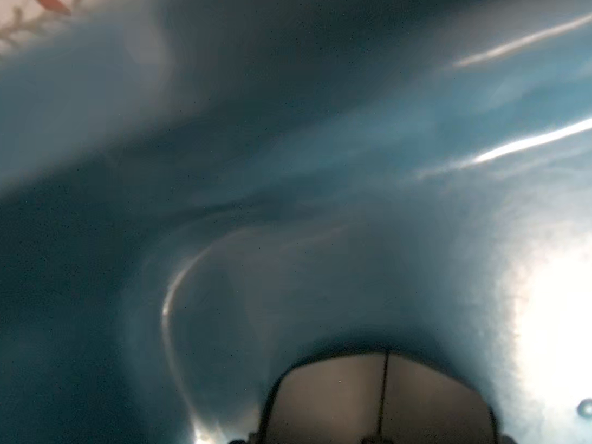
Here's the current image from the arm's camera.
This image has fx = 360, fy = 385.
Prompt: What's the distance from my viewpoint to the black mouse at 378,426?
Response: 7.6 cm

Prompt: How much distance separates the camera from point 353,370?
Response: 8.2 cm

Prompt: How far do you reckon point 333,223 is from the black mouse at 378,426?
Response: 4.4 cm

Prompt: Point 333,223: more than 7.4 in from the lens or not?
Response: Nope

